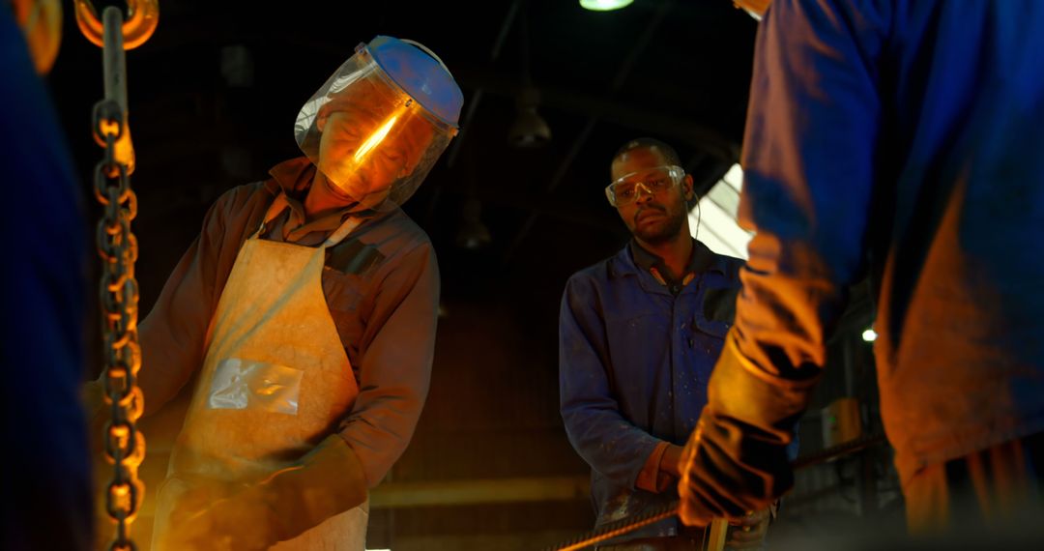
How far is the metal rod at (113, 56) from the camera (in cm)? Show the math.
Endpoints: (118, 8), (124, 119)
Real size: about 18.7 cm
Apparent size = sqrt((124 - 118)^2 + (119 - 8)^2) = 111 px
Focal length: about 1190 px
Distance = focal length * real size / apparent size = 1190 * 18.7 / 111 = 200.5 cm
